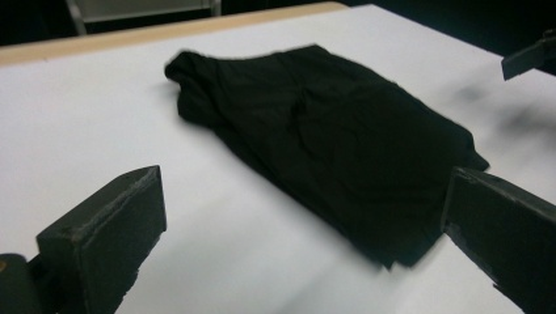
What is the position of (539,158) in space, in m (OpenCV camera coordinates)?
(0.257, 0.002, 0.277)

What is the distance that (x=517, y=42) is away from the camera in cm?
48.1

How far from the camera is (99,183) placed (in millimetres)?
197

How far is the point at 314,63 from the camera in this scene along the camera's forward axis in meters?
0.341

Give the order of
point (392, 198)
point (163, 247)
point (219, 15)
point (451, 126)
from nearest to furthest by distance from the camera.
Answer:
1. point (163, 247)
2. point (392, 198)
3. point (451, 126)
4. point (219, 15)

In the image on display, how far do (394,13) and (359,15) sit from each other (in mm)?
91

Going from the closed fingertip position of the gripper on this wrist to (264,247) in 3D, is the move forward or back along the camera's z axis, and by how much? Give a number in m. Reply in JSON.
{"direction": "forward", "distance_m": 0.063}

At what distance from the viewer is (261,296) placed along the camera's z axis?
0.155 m

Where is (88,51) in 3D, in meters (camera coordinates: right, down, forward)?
(-0.246, -0.138, 0.367)

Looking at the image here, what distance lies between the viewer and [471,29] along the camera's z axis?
0.540 metres

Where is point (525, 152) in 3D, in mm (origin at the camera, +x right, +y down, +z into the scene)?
(246, -5, 281)

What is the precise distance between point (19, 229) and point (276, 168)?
163mm

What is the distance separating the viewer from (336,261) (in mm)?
177

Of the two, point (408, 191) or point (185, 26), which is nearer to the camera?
point (408, 191)

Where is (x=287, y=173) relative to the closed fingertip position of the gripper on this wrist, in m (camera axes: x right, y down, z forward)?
(-0.002, 0.005, 0.102)

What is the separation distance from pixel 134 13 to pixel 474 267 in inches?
71.43

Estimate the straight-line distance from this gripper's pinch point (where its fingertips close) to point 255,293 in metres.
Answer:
0.082

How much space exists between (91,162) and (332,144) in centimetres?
18.9

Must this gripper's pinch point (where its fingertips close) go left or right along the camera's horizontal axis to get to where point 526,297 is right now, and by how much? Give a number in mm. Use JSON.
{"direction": "right", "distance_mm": 46}

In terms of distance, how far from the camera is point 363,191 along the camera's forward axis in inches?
8.40

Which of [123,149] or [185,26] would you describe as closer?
[123,149]

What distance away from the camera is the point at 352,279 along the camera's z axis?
0.169 metres

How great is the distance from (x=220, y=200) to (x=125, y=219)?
135mm

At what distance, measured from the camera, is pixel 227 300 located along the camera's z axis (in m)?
0.150

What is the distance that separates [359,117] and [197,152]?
6.19 inches

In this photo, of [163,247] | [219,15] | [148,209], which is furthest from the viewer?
[219,15]

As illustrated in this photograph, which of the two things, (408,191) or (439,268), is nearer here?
(439,268)
